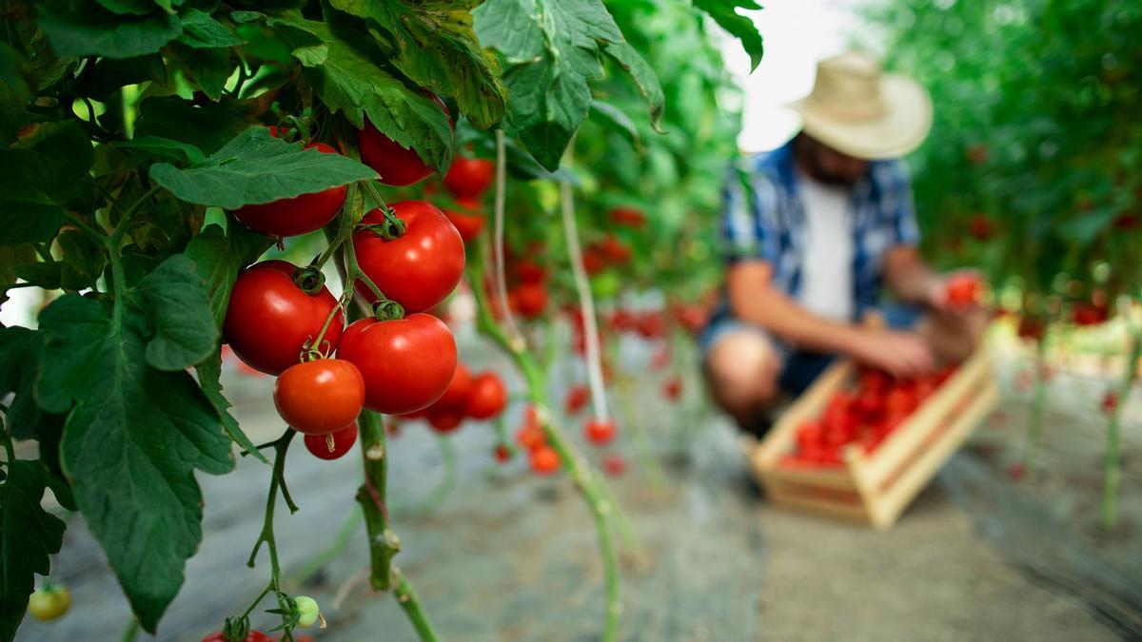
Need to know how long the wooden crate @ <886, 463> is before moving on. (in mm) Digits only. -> 499
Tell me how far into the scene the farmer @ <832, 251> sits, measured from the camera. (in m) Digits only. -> 2.201
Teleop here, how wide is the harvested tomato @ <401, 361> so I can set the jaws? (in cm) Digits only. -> 7.4
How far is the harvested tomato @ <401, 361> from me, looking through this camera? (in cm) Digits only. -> 50.4
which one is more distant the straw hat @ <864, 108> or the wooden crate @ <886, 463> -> straw hat
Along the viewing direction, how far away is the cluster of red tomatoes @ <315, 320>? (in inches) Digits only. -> 20.0
